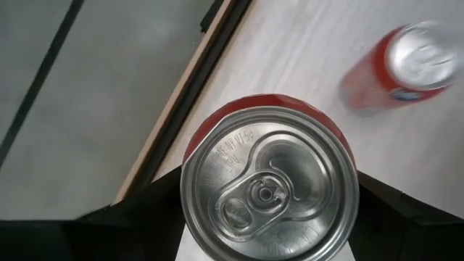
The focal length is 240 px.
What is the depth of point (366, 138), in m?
0.293
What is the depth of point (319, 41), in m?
0.308
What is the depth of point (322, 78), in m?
0.305
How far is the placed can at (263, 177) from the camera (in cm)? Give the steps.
Physical size ≈ 5.8 cm
Endpoints: (181, 177), (356, 177)
Apparent size = 356 − 181 = 175 px
Distance = focal length × physical size / apparent size = 240 × 5.8 / 175 = 8.0 cm
